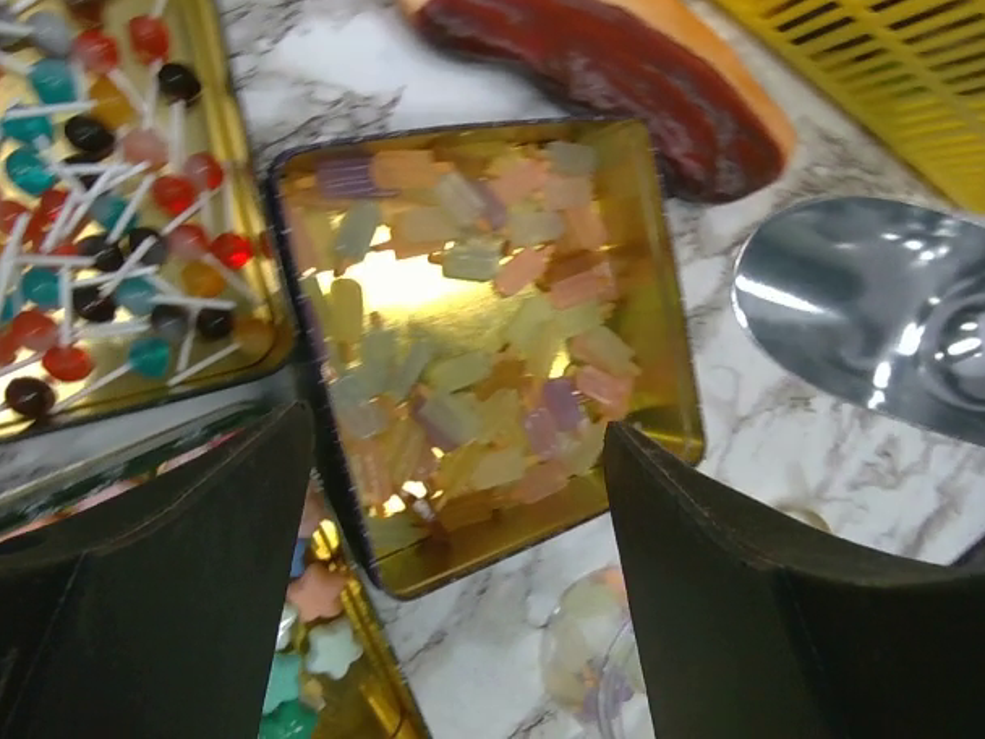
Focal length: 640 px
Estimate the camera's range to the gold tin at (409, 561). [centimeters]
about 27 centimeters
Please say if the gold tin at (409, 561) is on the left or right of the tool.
left
